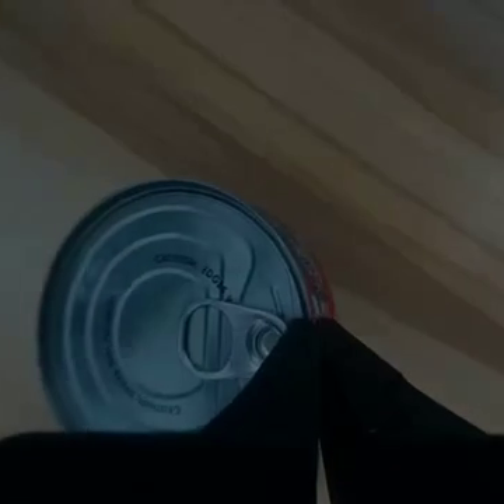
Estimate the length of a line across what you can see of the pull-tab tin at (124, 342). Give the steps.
Real span ≈ 8.1 cm
Edges: (56, 414), (251, 212)
Span in pixels = sqrt((251 - 56)^2 + (414 - 212)^2) = 281 px
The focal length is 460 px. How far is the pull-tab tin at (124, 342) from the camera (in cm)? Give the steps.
Distance = focal length * real span / span in pixels = 460 * 8.1 / 281 = 13.3 cm
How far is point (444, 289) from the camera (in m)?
0.19
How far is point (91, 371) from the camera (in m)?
0.13
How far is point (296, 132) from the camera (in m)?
0.18
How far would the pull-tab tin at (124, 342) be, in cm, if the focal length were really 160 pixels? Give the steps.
Distance = focal length * real span / span in pixels = 160 * 8.1 / 281 = 4.6 cm
